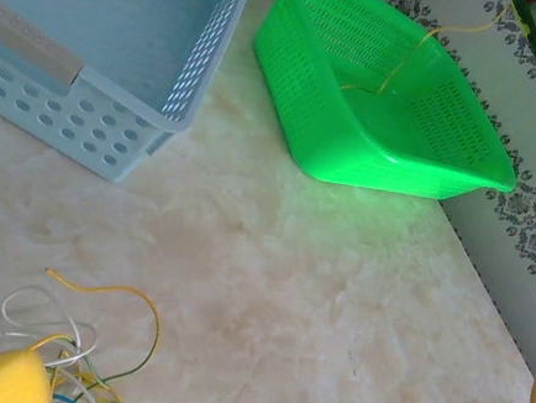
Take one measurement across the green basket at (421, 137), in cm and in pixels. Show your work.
True span ≈ 33.3 cm
Edge pixels: (259, 30), (499, 190)
Span in pixels = √((499 - 259)² + (190 - 30)²) = 288 px
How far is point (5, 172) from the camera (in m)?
0.286
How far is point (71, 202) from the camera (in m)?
0.305
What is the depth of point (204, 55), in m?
0.375
